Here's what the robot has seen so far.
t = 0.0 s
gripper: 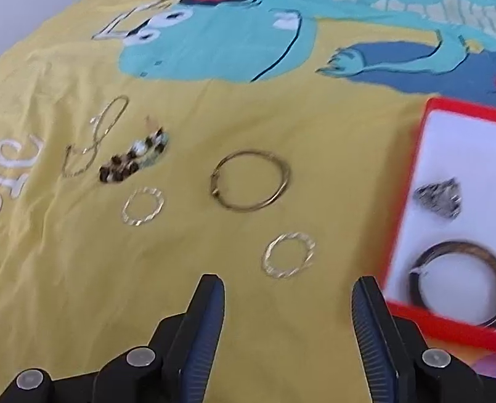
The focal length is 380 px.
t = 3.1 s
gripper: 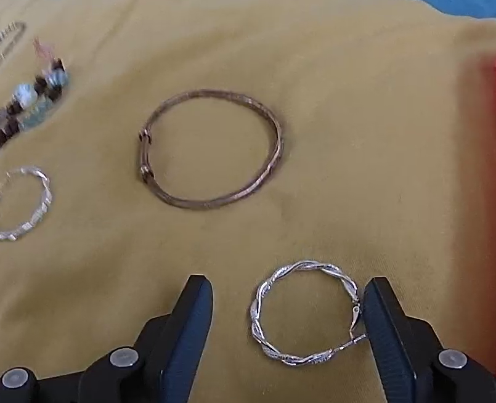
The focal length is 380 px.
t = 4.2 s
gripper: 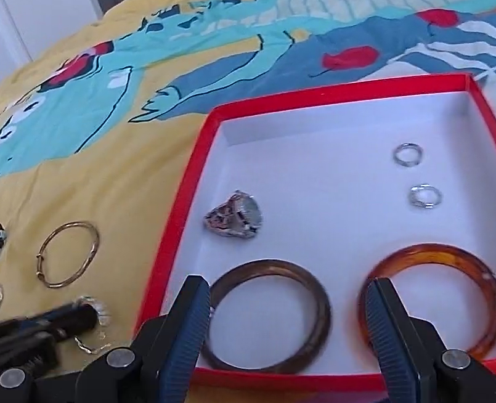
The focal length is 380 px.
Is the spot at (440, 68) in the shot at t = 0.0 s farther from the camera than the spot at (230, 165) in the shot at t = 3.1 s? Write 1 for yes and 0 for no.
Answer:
1
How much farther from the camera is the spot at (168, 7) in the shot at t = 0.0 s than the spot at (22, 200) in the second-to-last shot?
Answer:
54.6 centimeters
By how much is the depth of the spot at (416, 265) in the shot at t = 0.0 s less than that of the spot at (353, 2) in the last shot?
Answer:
24.3 centimeters
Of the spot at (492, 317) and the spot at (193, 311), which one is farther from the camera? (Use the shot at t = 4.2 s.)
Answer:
the spot at (492, 317)
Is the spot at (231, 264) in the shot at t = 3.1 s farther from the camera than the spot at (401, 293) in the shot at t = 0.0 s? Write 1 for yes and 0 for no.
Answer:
0
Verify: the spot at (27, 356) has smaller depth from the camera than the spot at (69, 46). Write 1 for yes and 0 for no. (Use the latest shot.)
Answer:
1
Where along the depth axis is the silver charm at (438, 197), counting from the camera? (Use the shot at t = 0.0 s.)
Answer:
26.9 centimeters
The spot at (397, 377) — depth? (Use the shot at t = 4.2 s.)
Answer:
7.7 centimeters
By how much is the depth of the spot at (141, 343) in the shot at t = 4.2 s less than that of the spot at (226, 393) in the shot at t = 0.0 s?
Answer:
12.7 centimeters
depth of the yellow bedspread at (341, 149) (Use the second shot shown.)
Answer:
16.1 centimeters
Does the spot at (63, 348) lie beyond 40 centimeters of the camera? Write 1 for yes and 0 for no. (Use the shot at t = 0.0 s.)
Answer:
0
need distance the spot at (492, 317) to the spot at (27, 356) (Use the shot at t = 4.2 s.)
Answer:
22.2 centimeters
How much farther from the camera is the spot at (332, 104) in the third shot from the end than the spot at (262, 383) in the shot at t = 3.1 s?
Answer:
26.9 centimeters
